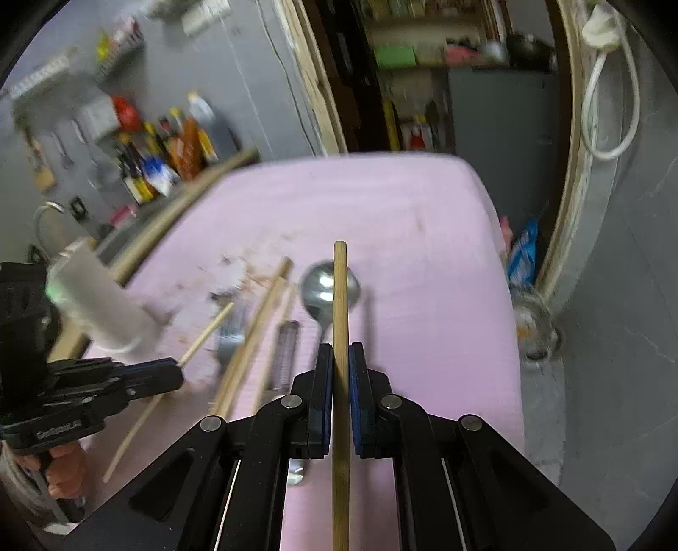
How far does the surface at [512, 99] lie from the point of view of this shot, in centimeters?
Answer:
59.7 centimeters
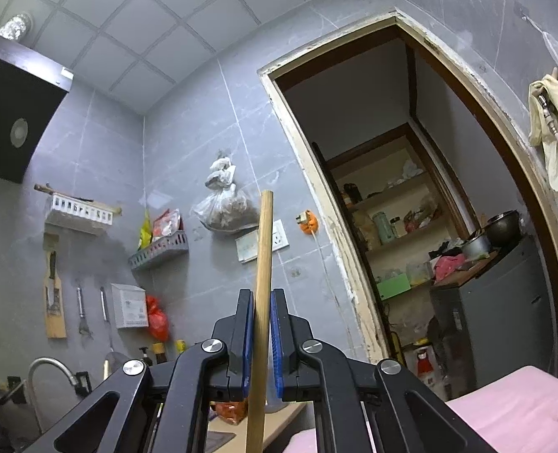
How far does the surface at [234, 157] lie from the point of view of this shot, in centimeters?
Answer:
92.2 centimeters
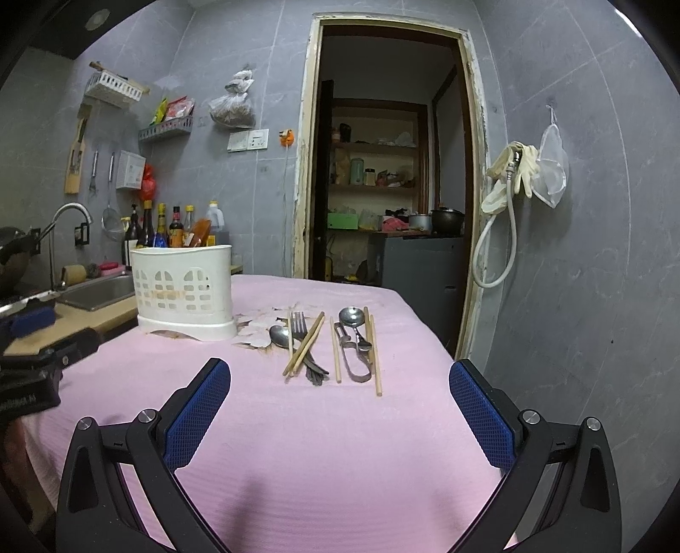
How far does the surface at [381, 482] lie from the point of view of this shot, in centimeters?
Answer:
13.3 centimeters
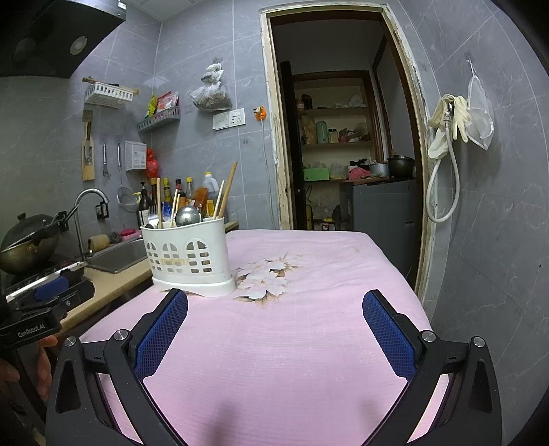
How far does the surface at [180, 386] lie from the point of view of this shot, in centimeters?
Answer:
15.0 centimeters
